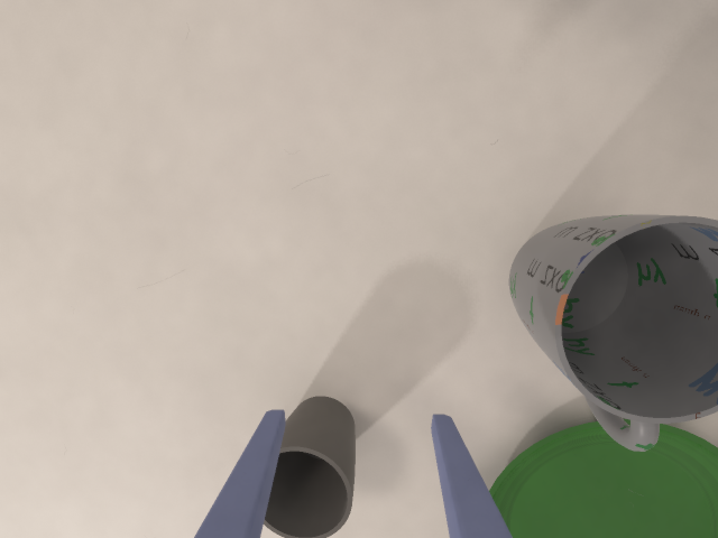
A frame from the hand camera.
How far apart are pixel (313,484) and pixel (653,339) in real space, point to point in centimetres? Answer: 20
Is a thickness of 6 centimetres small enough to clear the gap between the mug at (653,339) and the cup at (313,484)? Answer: Yes
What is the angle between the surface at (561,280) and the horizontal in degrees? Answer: 89
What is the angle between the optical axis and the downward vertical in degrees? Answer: 11
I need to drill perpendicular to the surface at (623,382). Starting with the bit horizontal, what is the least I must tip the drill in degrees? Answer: 2
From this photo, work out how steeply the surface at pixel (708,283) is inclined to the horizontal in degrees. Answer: 88
